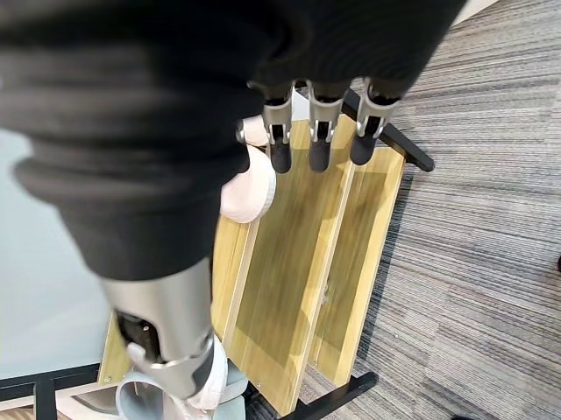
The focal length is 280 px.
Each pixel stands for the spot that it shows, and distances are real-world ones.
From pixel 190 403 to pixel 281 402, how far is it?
0.648 feet

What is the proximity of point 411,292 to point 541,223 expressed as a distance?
0.258 meters

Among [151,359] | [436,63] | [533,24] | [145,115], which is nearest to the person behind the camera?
[145,115]

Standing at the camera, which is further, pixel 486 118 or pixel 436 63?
pixel 436 63

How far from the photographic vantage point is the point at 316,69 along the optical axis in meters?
0.068

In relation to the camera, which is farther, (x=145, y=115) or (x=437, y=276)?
(x=437, y=276)

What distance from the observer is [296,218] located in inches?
19.72

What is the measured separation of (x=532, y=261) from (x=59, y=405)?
0.794 m

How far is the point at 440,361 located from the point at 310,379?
1.133 ft

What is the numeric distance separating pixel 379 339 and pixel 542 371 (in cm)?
27.9

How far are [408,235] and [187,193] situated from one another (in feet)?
2.197

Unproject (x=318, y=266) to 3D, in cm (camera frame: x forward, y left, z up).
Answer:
(46.7, -8.7, -7.5)

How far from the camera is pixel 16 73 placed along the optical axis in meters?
0.035

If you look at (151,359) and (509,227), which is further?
(509,227)

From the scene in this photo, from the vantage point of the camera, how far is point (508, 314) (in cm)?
48.7

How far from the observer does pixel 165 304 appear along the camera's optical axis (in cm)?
5.7

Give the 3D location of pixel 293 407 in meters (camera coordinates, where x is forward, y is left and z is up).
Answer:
(0.471, -0.044, -0.319)

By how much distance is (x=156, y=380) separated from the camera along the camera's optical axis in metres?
0.071

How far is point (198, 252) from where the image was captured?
2.27 inches

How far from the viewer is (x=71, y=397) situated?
16.10 inches

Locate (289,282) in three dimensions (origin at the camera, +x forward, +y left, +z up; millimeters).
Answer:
(498, -40, -109)

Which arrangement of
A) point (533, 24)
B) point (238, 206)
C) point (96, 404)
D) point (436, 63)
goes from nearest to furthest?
point (238, 206)
point (96, 404)
point (533, 24)
point (436, 63)

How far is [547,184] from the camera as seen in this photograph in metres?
0.470
